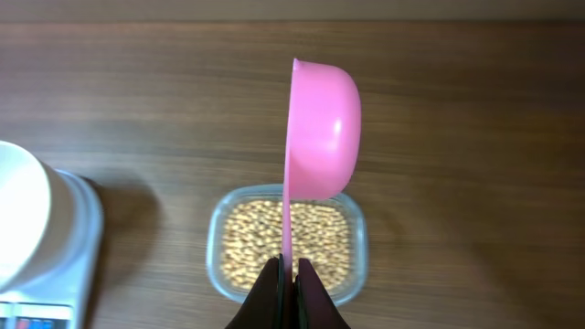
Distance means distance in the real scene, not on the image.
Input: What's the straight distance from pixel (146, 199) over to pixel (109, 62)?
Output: That's roughly 23.9 cm.
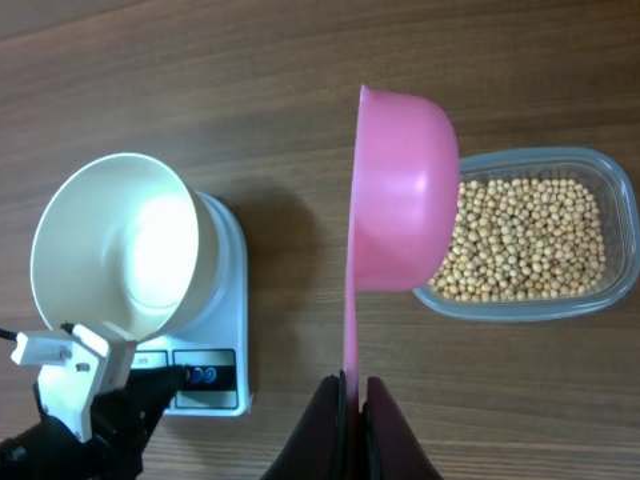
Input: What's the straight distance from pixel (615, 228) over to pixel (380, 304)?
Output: That's roughly 19.6 cm.
